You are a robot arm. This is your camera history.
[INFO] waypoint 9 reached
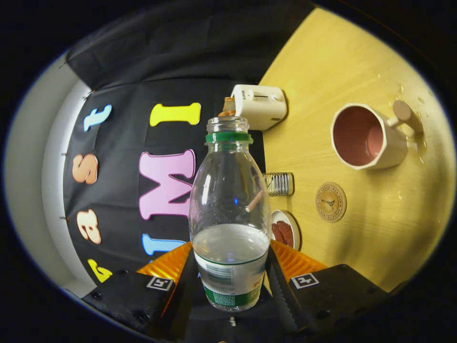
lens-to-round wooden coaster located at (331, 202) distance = 28 centimetres
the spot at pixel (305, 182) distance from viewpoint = 39 centimetres
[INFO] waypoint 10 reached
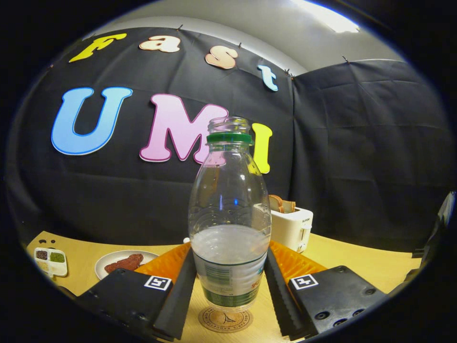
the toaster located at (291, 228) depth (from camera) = 38 centimetres
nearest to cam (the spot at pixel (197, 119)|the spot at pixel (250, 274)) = the spot at pixel (250, 274)
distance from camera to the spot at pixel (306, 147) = 98 centimetres
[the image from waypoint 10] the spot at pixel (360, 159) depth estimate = 69 centimetres
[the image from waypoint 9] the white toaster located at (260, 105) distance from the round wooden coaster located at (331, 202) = 34 centimetres
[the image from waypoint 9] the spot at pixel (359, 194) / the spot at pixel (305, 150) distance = 22 centimetres
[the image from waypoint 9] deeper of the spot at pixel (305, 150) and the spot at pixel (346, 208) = the spot at pixel (305, 150)
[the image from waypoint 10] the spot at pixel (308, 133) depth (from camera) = 98 centimetres
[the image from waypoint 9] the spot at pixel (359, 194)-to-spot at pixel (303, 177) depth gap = 20 centimetres
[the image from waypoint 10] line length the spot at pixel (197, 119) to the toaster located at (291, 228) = 55 centimetres
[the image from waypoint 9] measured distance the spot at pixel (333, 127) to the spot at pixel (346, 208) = 20 centimetres
